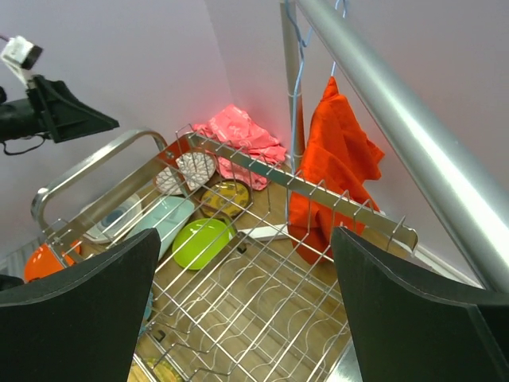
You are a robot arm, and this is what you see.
The gripper's maximum opening is 10 cm. Is the lime green plate at (202, 231) narrow enough to go between the fingers?
(A) Yes
(B) No
=> B
Up or down in the image: which way must the lime green plate at (202, 231) move to reach the white petal-patterned plate at (196, 166)?
(A) down
(B) up
=> B
